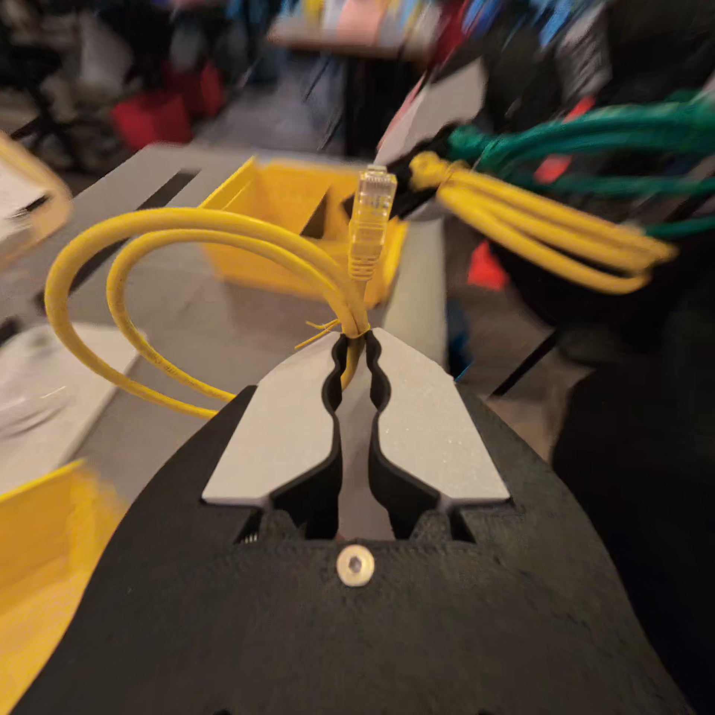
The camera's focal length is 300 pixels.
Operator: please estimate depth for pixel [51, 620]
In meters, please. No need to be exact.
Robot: 0.24
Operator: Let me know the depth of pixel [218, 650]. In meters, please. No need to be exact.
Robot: 0.04
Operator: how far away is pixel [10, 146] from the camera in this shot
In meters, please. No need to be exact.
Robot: 0.29
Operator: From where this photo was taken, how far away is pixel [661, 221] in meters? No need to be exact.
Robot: 0.31
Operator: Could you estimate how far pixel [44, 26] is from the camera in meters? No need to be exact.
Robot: 2.40
